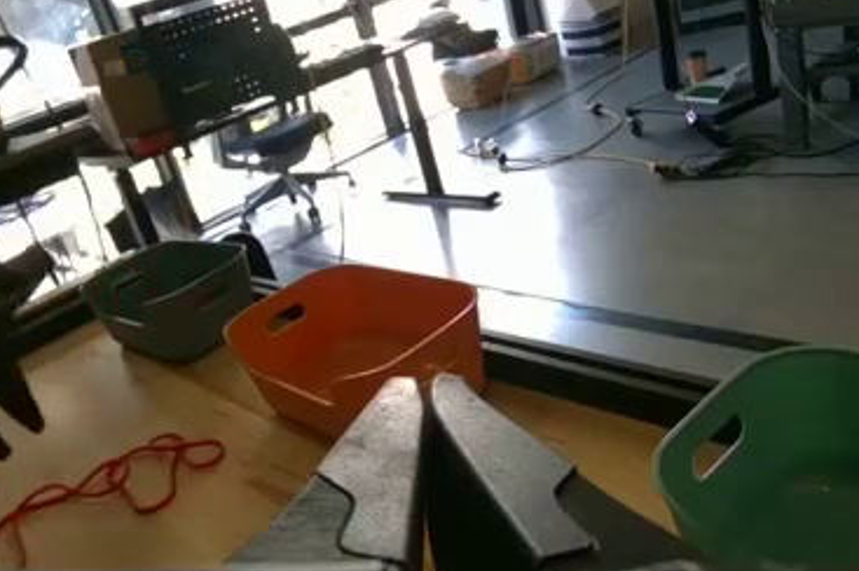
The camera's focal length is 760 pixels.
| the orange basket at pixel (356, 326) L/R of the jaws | left |
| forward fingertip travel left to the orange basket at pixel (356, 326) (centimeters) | 37.8 |
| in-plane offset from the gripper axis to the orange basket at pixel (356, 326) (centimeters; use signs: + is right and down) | [-1.3, 15.5] |
